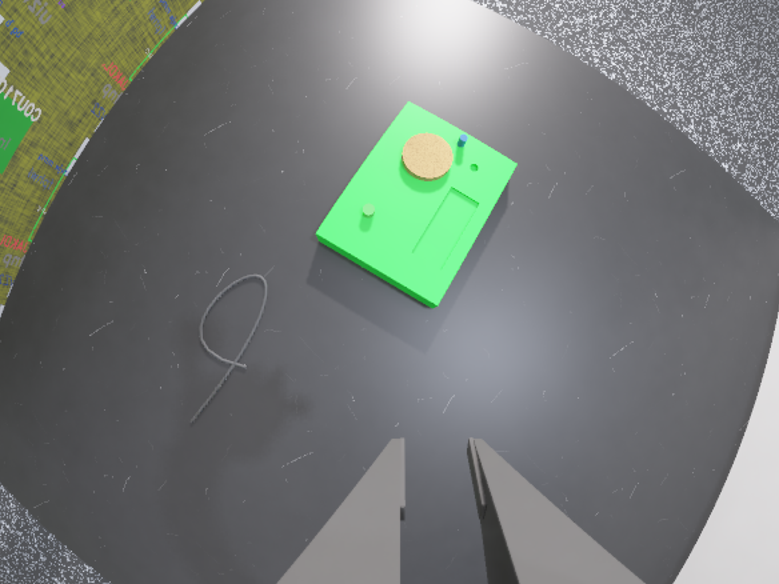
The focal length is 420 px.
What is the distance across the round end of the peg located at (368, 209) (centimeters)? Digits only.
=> 1.1
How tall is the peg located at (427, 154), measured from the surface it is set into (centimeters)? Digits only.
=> 0.9
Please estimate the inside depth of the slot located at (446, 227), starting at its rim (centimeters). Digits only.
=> 0.3
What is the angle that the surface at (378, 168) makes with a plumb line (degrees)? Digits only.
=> 90
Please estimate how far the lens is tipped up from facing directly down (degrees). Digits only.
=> 8
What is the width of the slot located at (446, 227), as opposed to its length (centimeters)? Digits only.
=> 3.2
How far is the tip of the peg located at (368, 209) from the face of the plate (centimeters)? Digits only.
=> 0.9
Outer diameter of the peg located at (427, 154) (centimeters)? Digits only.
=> 5.0
